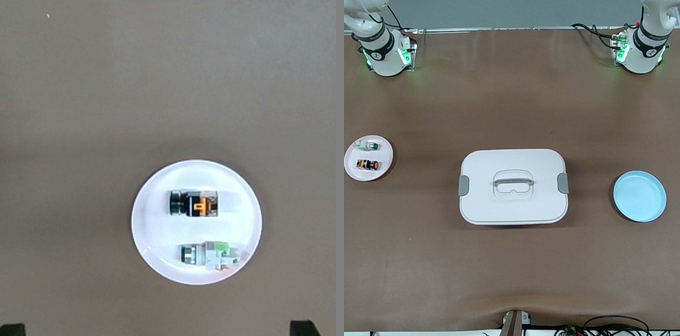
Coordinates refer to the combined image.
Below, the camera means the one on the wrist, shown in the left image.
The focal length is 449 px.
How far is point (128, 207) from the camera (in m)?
0.65
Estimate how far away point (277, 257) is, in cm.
65.7
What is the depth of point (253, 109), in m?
0.62
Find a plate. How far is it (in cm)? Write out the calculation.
Position in the image: (150, 236)
Edges: (131, 222), (261, 222)
Apparent span = 261 - 131 = 130 px
Actual span: about 18.6 cm
Distance from the camera = focal length * actual span / apparent span = 449 * 18.6 / 130 = 64.2 cm
